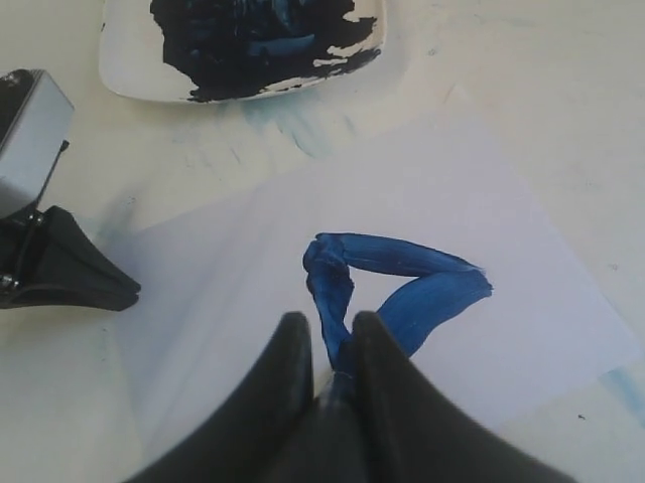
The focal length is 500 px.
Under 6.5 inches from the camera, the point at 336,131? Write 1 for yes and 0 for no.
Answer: 0
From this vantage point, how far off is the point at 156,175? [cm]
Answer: Roughly 37.5 centimeters
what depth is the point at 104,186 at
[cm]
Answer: Roughly 37.4 centimeters
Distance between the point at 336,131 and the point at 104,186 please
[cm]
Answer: Roughly 17.9 centimeters
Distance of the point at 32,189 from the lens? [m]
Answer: Roughly 0.213 meters
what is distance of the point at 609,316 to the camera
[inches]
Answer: Roughly 12.0 inches
